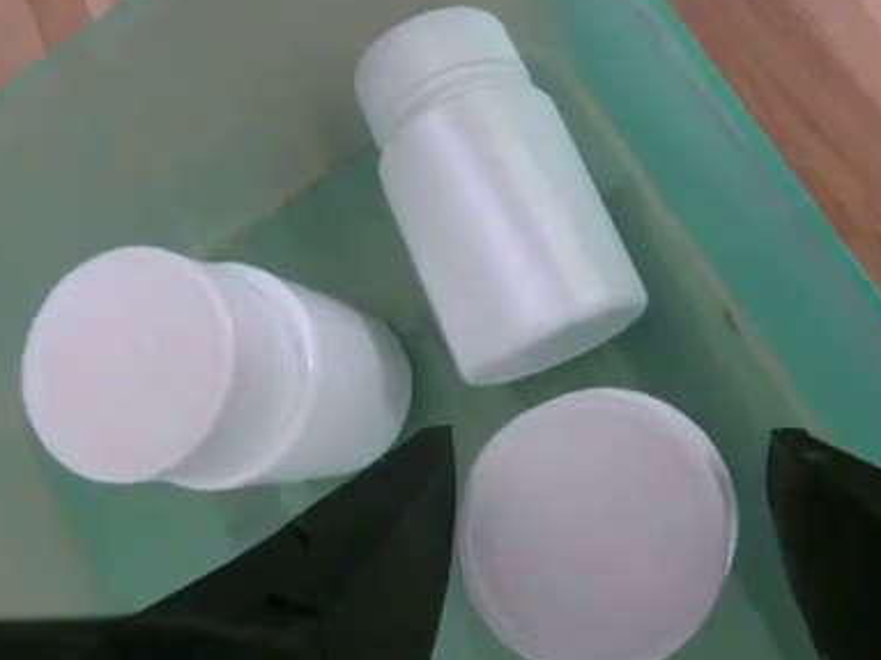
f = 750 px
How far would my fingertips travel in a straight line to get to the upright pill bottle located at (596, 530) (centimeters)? 1.6 centimeters
